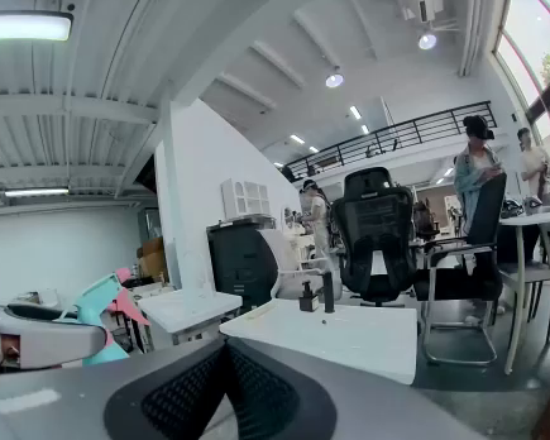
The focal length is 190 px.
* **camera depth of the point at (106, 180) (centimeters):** 304.1
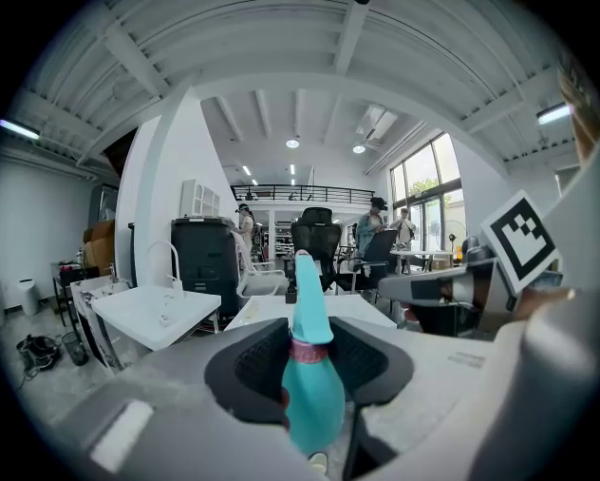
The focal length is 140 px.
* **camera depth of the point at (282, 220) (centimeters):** 655.6
